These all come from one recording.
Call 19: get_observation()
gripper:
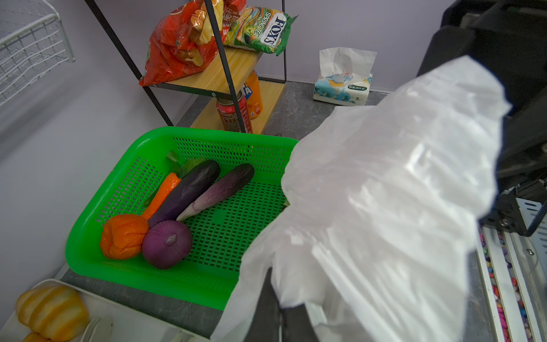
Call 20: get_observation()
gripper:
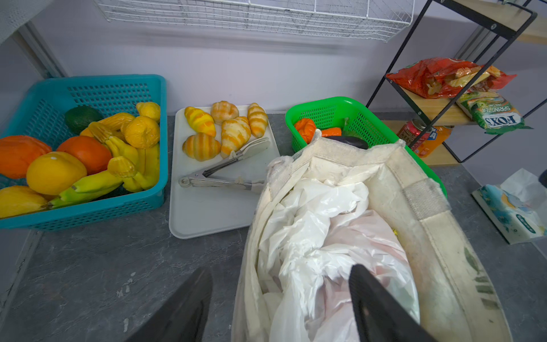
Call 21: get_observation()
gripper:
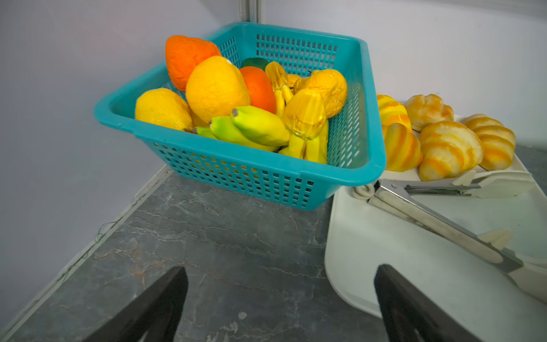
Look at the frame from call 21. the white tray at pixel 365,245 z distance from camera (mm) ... 206
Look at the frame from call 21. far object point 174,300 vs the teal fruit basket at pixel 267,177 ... teal fruit basket at pixel 267,177
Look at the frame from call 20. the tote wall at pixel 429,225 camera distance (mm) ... 213
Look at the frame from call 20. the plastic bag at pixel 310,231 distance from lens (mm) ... 239
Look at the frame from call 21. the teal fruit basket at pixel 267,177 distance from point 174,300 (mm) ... 118
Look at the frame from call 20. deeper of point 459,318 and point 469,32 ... point 469,32
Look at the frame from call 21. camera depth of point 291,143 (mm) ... 203
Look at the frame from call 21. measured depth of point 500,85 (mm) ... 340
